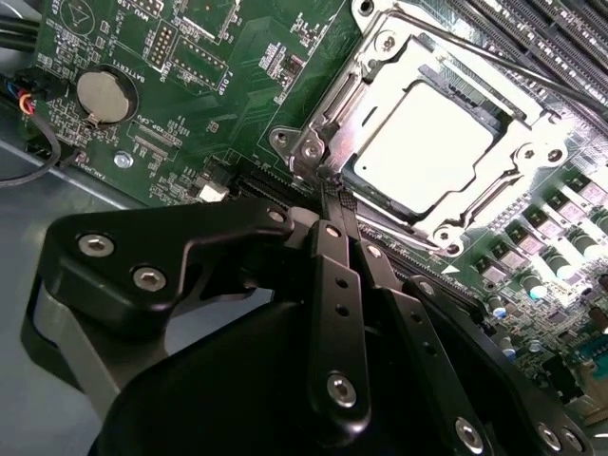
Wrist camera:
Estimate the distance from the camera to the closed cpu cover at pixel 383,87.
133 millimetres, roughly.
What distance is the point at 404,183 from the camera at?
Its depth is about 151 millimetres.
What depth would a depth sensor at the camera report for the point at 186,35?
Estimated at 135 millimetres.
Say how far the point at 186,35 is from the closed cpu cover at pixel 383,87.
Roughly 73 millimetres.
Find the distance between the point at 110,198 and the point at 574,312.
It's about 234 millimetres.
